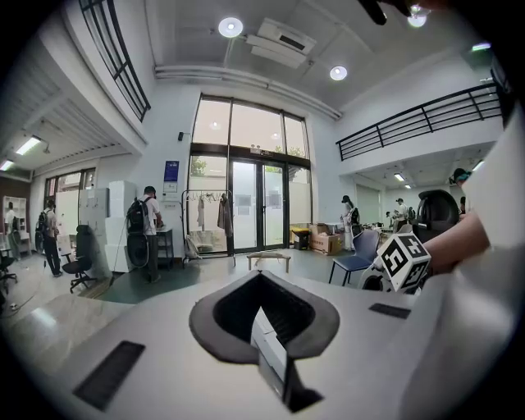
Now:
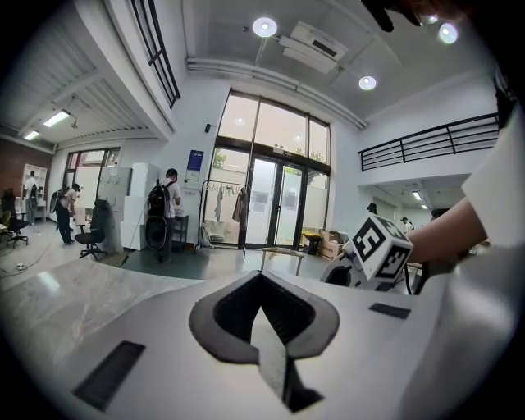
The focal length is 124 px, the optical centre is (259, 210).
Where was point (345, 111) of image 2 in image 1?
[319, 104]
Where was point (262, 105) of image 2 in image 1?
[234, 107]
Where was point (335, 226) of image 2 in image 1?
[322, 219]
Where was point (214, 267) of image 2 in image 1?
[205, 278]
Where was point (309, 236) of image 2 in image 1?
[298, 232]
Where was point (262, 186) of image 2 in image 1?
[244, 189]
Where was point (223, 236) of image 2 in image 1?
[211, 245]
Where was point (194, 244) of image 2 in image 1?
[182, 257]
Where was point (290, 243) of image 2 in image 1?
[280, 241]
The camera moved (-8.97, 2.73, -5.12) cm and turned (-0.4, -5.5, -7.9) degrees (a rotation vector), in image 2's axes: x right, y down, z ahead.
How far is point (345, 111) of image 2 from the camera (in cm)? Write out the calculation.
In image 1: (319, 104)
Lens distortion: too large to triangulate
Depth ~ 292.0 cm
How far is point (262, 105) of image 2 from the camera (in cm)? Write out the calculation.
In image 1: (234, 107)
Lens distortion: too large to triangulate
Depth ~ 293.7 cm
